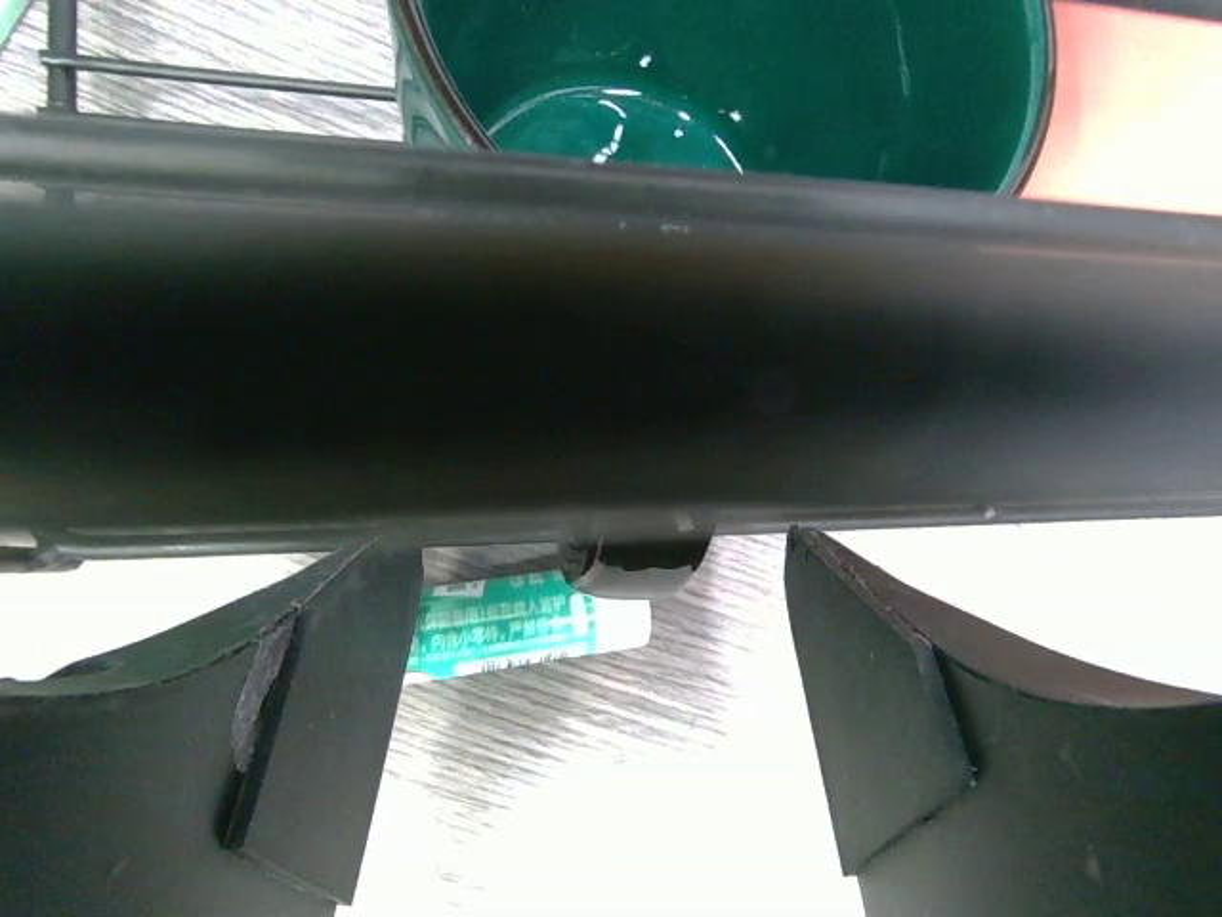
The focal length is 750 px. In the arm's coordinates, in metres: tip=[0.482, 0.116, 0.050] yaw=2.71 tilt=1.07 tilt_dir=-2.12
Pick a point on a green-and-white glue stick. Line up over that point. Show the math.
Green-and-white glue stick: pixel (508, 623)
Where the gripper would land: (599, 548)
Offset right in the image ≈ -0.016 m
Offset up in the image ≈ -0.015 m
Image right, in the arm's axes = (cos(yaw), sin(yaw)) = (cos(2.71), sin(2.71)) = (-0.908, 0.418)
Image up, in the arm's axes = (-sin(yaw), cos(yaw)) = (-0.418, -0.908)
Move = offset right × image right + offset up × image up = -0.016 × (-0.908, 0.418) + (-0.015) × (-0.418, -0.908) = (0.021, 0.007) m
Goal = tip + move = (0.482, 0.116) + (0.021, 0.007) = (0.503, 0.123) m
Distance to move = √(0.021² + 0.007²) = 0.022 m
Already lined up (within 0.02 m)? 0.022 ≥ 0.02, so no
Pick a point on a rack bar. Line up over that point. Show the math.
Rack bar: pixel (611, 363)
Where the gripper would land: (599, 548)
Offset right in the image ≈ -0.015 m
Offset up in the image ≈ 0.013 m
Image right, in the arm's axes = (cos(yaw), sin(yaw)) = (cos(2.71), sin(2.71)) = (-0.908, 0.418)
Image up, in the arm's axes = (-sin(yaw), cos(yaw)) = (-0.418, -0.908)
Move = offset right × image right + offset up × image up = -0.015 × (-0.908, 0.418) + 0.013 × (-0.418, -0.908) = (0.008, -0.018) m
Goal = tip + move = (0.482, 0.116) + (0.008, -0.018) = (0.490, 0.098) m
Distance to move = √(0.008² + (-0.018)²) = 0.01970 m
Already lined up (within 0.02 m)? 0.01970 < 0.02, so yes
